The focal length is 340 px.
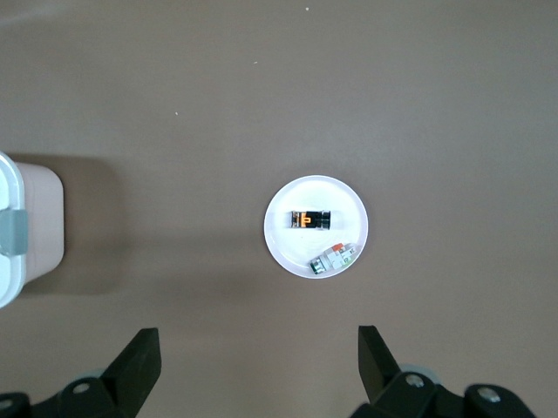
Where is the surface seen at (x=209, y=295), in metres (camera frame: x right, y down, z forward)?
(-0.133, 0.159, 0.628)

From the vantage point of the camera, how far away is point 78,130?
607 mm

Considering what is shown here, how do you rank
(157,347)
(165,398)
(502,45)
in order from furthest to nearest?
(165,398) > (502,45) > (157,347)

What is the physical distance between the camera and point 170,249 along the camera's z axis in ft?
2.041

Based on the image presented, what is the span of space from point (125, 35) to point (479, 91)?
63.4 centimetres

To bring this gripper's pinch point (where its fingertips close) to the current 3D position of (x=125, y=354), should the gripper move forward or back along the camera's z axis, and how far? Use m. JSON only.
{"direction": "back", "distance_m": 0.040}

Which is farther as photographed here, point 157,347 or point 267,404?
point 267,404

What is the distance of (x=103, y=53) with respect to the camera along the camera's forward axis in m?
0.595

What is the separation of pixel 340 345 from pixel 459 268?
26.2cm

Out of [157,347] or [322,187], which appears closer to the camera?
[157,347]

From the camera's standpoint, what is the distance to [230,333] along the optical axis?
63.3 cm

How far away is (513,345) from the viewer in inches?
24.70

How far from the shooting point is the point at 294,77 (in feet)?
1.946

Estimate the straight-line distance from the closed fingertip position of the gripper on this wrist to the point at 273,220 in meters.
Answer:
0.447

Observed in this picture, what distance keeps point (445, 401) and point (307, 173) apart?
52.2 centimetres

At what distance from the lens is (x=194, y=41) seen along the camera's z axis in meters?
0.591

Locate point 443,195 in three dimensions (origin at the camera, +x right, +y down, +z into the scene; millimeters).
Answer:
(293, -27, 607)

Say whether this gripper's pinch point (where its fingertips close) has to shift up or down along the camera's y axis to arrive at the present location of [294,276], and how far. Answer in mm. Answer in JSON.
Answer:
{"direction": "down", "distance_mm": 62}

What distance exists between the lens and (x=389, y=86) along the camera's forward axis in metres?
0.592

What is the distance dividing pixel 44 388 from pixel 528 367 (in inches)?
36.51

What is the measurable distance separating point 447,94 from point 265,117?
325 millimetres

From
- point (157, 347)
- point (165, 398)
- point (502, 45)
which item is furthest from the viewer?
point (165, 398)

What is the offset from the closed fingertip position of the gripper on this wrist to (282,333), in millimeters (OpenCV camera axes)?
(15, 173, 468)

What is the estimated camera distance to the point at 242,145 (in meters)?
0.605

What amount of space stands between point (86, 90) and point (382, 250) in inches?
23.95

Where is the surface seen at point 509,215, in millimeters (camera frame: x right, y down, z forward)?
(416, 9, 608)

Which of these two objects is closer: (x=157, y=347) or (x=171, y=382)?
(x=157, y=347)
